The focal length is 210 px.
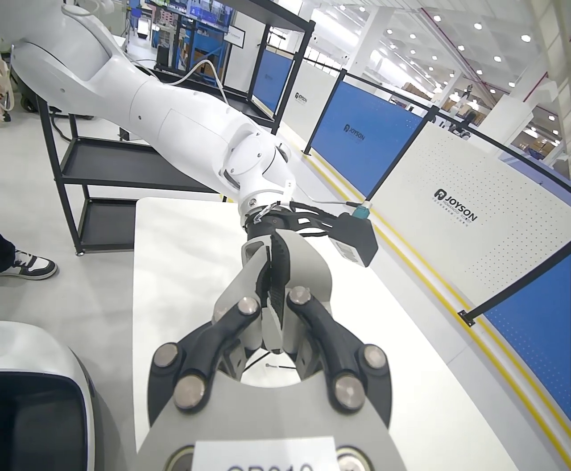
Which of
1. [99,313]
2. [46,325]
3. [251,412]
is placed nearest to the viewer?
[251,412]

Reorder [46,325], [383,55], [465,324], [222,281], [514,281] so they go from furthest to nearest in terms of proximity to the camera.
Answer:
[383,55] > [465,324] > [514,281] > [46,325] > [222,281]

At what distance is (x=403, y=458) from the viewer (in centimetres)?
29.7

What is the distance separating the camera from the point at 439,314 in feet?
4.54

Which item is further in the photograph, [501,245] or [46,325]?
[501,245]

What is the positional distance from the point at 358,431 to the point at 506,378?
2.04m

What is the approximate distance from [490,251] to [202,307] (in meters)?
1.65

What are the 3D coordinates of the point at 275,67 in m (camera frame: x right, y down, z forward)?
(-0.033, -1.588, 2.126)

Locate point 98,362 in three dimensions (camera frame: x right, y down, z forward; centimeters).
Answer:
(-55.3, 41.7, 64.2)

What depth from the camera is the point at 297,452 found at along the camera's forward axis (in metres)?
0.04

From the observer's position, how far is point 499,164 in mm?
1152

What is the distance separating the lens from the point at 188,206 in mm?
490

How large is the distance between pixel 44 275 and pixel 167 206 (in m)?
0.66

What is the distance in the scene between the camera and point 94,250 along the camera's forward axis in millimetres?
868

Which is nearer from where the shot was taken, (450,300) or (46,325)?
(46,325)

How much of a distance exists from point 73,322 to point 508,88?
6.02 metres

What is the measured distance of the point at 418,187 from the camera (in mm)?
1479

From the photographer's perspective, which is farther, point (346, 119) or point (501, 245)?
point (346, 119)

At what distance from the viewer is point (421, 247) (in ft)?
5.12

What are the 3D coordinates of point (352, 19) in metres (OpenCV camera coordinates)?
(1.370, -3.865, 3.830)

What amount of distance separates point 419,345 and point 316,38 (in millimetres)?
4923

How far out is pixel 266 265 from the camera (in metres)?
0.11

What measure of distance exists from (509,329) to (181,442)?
195.4cm
